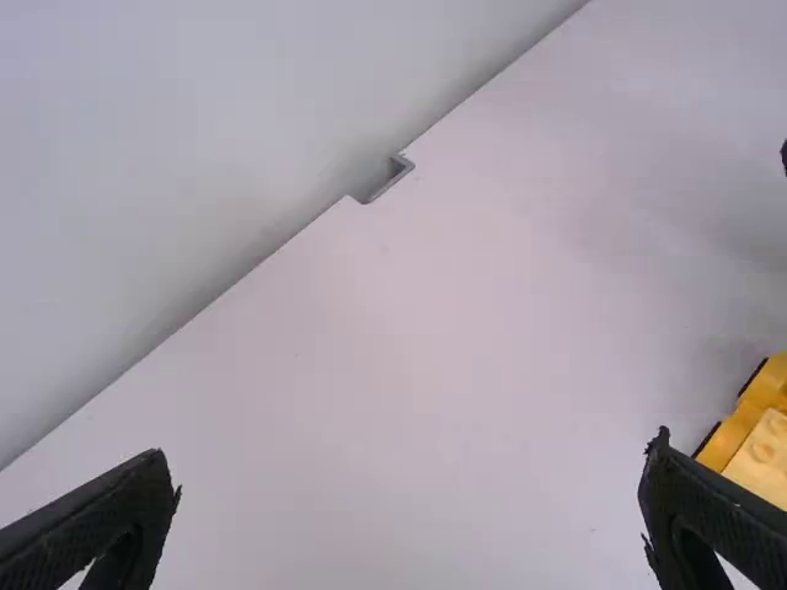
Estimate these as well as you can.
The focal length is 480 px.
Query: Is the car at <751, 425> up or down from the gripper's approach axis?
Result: Down.
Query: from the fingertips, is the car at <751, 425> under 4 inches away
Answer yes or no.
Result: No.
